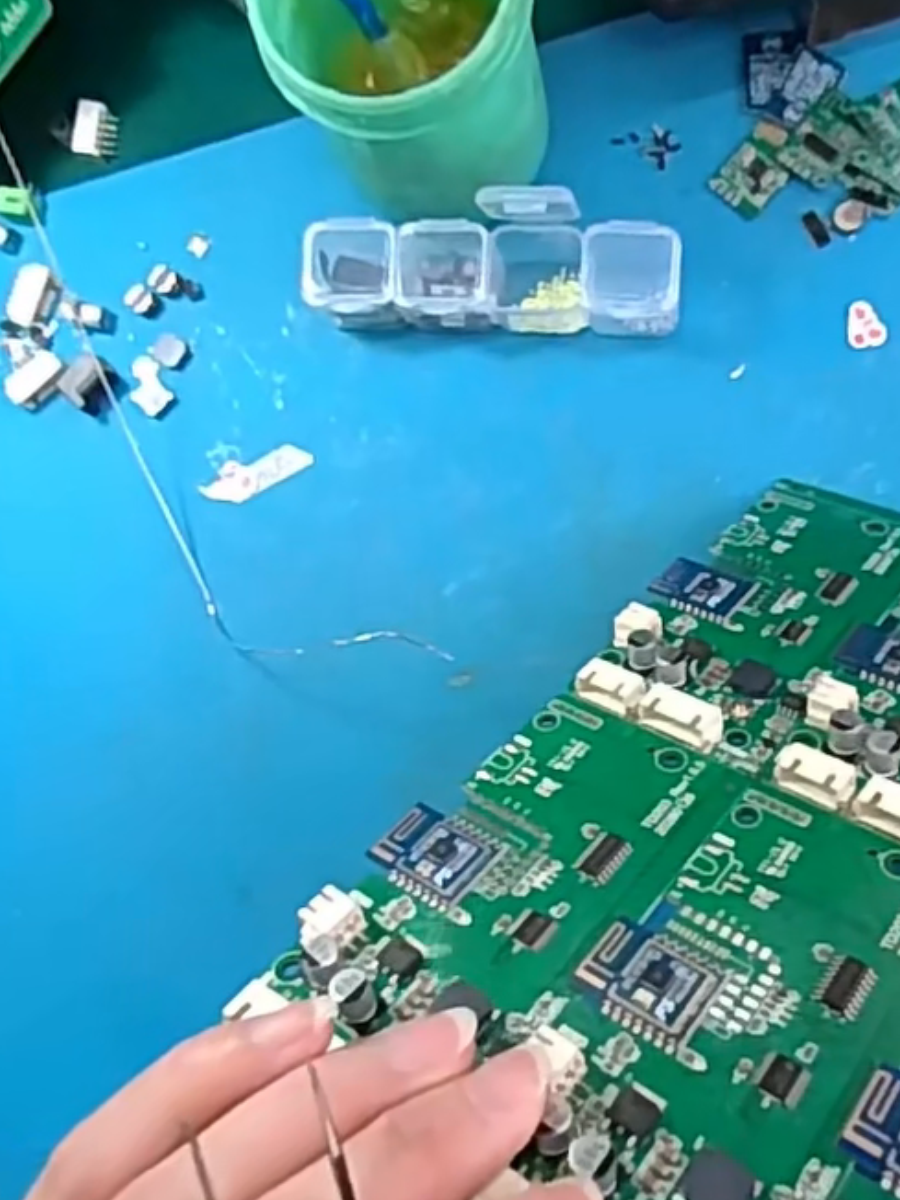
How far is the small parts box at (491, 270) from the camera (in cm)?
27.6
